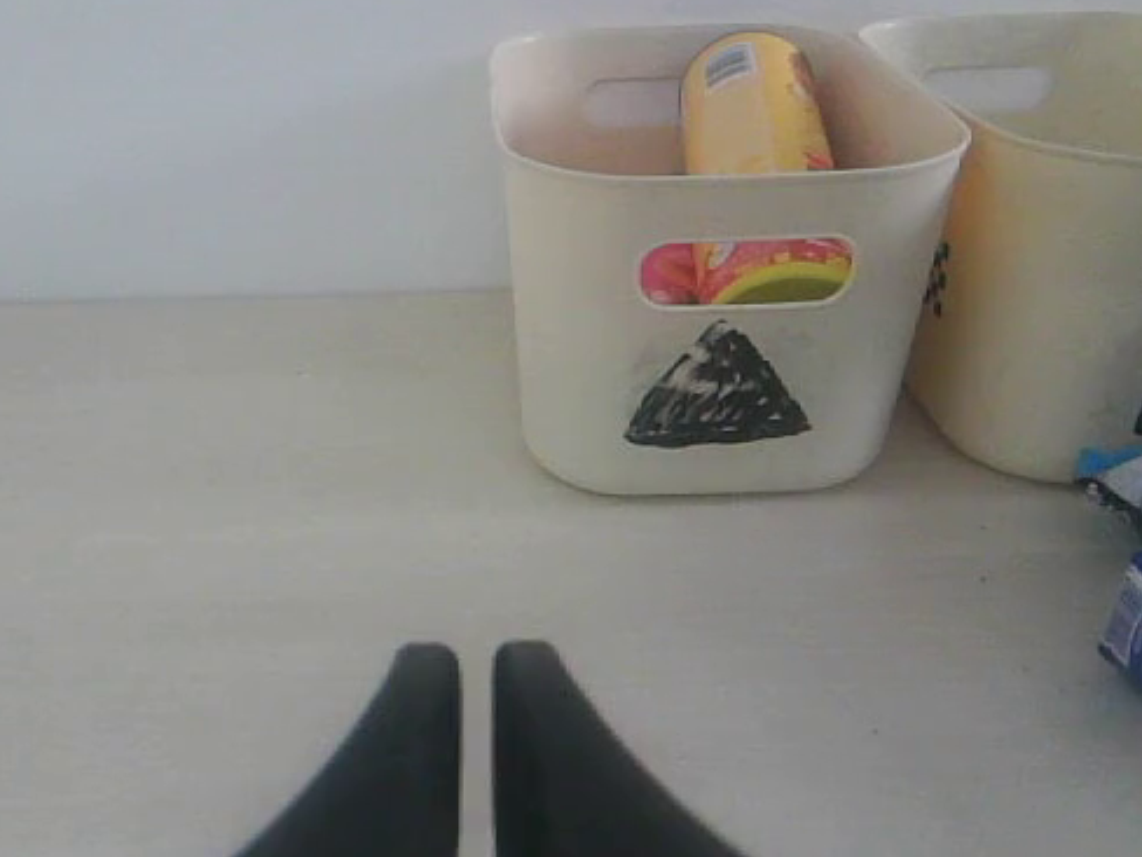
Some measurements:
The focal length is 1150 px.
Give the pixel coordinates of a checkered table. No checkered table in view, so I can't say.
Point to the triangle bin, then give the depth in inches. (555, 300), 17.6 inches
